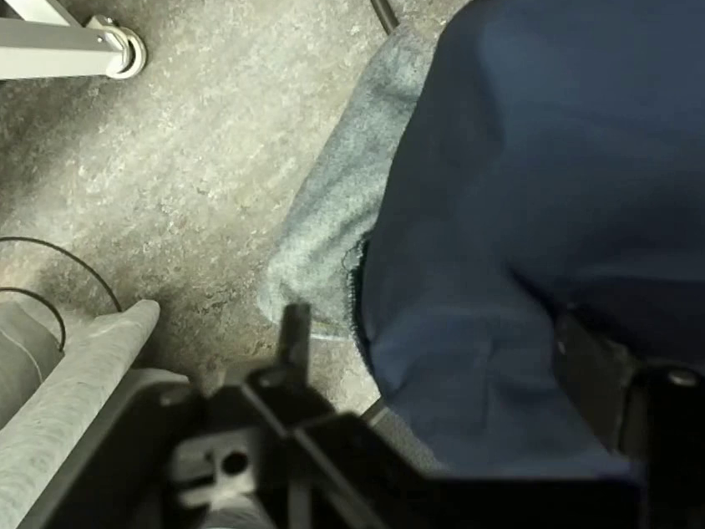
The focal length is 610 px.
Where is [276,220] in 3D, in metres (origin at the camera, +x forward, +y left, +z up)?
(1.171, 0.148, 0.085)

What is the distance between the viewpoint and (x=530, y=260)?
16.5cm

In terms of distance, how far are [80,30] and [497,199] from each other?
926 millimetres

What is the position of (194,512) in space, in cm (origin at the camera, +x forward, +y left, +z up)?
(11.5, 3.0, -4.7)

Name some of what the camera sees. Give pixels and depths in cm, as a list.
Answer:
- denim jacket (580, 146): 14.7 cm

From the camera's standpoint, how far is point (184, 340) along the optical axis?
49.70 inches

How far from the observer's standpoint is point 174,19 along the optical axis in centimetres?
105.7

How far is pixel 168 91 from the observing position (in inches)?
43.20

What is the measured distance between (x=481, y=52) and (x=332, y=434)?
0.340 ft

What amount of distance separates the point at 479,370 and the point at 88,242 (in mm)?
1160

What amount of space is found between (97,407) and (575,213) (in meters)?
0.845

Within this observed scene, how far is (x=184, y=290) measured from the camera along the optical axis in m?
1.224

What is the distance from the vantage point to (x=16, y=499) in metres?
0.664

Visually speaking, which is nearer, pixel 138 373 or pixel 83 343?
pixel 83 343

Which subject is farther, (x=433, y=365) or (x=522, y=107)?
(x=433, y=365)

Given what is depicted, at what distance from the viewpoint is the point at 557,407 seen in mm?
176

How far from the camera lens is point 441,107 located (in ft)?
0.581

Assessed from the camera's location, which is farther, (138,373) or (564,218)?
(138,373)
